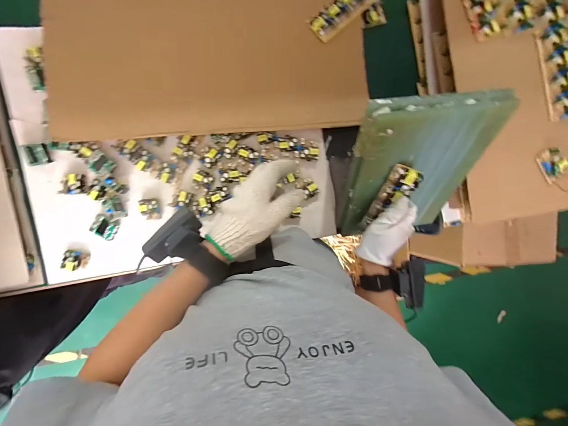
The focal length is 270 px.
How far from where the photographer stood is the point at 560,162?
449 millimetres

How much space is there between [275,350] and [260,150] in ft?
1.146

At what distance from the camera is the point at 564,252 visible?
58.08 inches

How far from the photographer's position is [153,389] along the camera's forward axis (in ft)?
0.598

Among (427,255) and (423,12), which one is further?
(427,255)

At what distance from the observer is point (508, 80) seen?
46.3 centimetres

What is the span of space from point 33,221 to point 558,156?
887 mm

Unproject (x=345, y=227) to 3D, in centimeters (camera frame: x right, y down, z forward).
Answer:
(10.9, 2.6, 48.3)

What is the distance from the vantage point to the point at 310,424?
17.2 centimetres

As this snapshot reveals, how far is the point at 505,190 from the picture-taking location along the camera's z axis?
1.876ft

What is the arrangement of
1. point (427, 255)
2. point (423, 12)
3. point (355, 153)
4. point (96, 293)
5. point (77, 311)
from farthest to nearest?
point (427, 255) > point (96, 293) > point (77, 311) > point (423, 12) > point (355, 153)

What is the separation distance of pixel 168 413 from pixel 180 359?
0.115 ft

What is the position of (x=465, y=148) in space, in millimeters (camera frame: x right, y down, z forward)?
(245, -87, 368)

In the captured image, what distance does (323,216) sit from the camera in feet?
1.669

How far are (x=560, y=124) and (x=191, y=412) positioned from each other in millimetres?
656

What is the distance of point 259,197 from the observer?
0.330 m

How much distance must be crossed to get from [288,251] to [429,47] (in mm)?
448

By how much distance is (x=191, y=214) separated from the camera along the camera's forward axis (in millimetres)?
329

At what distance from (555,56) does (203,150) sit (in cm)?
60.2

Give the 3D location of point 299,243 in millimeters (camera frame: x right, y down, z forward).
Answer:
(25, 48, 429)

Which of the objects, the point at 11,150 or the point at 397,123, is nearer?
the point at 397,123

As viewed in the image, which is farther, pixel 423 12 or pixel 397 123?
pixel 423 12

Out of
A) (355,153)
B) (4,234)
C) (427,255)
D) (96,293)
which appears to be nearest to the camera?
(355,153)
